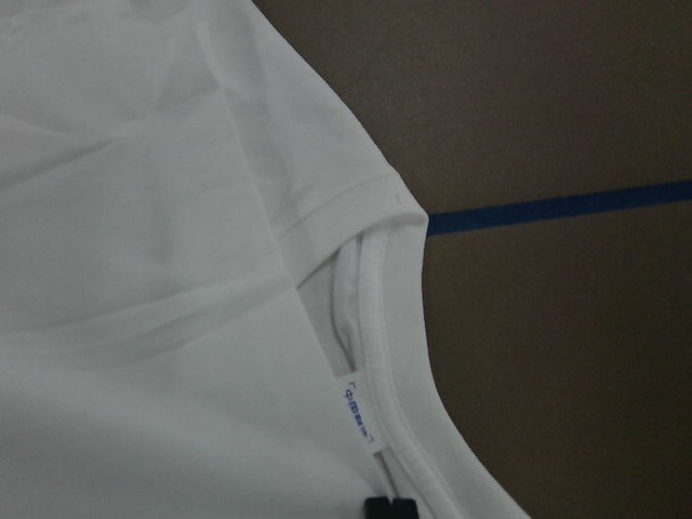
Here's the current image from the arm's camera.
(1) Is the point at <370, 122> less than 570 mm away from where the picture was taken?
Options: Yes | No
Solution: Yes
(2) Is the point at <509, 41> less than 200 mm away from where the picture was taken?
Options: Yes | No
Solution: No
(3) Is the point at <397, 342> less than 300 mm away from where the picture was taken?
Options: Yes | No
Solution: Yes
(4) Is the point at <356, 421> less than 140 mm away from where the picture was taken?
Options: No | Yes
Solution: No
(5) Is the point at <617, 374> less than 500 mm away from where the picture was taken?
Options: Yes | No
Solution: Yes
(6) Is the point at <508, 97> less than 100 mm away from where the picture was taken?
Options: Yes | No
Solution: No
